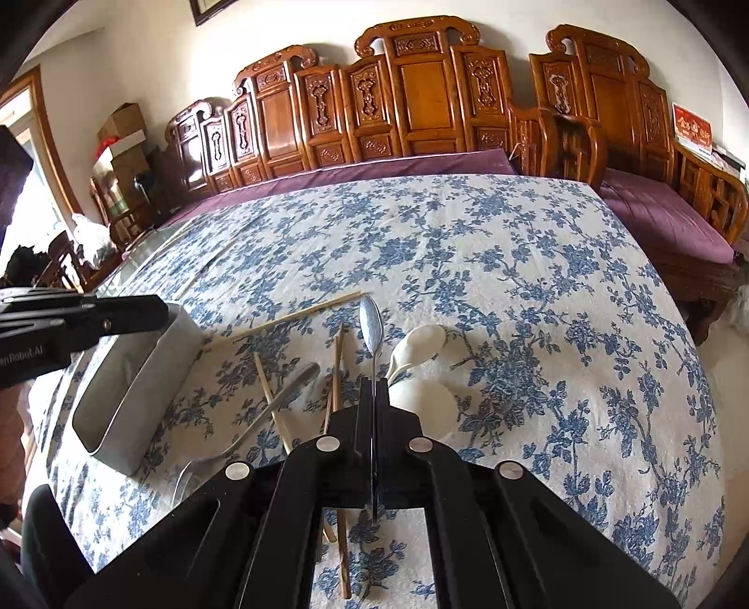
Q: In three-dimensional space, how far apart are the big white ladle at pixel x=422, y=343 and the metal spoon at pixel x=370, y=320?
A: 7.7 cm
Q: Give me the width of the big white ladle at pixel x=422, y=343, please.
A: 2.4 cm
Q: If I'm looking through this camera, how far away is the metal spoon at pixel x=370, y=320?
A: 16.5 cm
